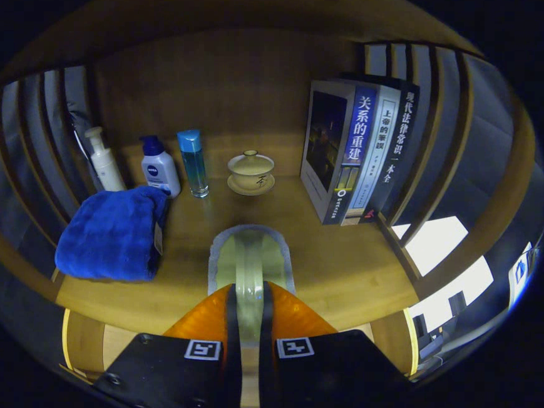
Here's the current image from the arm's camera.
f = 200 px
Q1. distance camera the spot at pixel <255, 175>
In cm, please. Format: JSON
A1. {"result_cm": 34.1}

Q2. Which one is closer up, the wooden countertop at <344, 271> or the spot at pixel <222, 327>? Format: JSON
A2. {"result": "spot at pixel <222, 327>"}

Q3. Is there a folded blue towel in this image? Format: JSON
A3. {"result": true}

